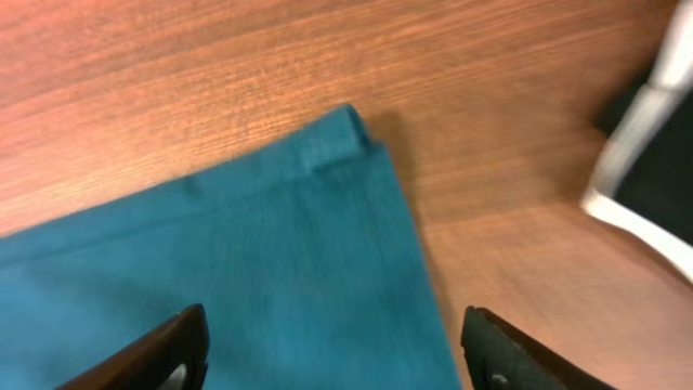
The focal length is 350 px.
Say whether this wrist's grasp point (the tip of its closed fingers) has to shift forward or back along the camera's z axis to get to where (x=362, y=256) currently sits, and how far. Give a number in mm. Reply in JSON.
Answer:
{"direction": "forward", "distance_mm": 67}

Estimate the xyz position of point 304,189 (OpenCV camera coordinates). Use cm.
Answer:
(-1.9, -0.3, 17.4)

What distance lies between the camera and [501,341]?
0.074 metres

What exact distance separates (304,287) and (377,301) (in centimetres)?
3.5

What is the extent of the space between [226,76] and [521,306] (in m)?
0.188

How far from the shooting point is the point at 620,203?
127 mm

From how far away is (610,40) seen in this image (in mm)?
155

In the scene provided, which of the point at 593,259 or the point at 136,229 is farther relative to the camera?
the point at 136,229

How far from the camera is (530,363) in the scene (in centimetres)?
6.5

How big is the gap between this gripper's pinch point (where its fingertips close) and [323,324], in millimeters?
70

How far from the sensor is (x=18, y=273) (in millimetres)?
206

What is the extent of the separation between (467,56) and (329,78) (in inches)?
2.71

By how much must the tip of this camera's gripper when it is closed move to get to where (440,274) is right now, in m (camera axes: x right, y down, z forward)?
(0.042, 0.000, 0.058)

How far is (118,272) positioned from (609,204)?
9.20 inches

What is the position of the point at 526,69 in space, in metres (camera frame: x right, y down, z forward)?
(0.085, -0.057, 0.161)

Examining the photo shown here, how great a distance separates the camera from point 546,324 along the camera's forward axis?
140 millimetres

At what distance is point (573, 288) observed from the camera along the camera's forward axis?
14.0 cm

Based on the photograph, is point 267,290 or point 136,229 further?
point 136,229

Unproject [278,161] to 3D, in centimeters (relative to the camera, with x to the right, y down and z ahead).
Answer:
(-3.3, -1.6, 18.0)

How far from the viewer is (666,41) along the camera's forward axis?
0.147 metres

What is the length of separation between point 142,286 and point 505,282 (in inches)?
7.04

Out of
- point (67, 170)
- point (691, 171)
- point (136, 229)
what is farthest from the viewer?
point (67, 170)

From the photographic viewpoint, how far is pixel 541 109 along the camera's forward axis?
0.513 feet

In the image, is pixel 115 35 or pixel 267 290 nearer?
pixel 267 290

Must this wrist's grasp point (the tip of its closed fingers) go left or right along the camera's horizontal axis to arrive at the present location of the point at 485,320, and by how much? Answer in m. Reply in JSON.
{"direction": "right", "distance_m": 0.034}

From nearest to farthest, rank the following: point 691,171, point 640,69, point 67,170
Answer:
point 691,171 < point 640,69 < point 67,170

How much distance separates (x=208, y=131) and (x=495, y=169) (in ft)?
0.492
